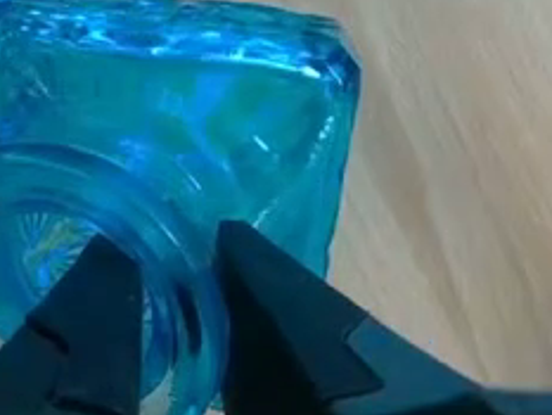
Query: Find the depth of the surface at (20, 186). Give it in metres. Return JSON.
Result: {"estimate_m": 0.097}
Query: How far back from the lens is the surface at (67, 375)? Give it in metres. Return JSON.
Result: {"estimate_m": 0.064}
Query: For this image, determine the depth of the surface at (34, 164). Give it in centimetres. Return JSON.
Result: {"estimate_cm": 9.7}
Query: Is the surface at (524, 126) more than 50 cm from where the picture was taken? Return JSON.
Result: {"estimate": false}
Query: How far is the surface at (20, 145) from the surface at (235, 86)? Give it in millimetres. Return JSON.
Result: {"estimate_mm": 31}
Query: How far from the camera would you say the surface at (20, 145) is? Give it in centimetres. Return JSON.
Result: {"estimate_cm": 10.1}
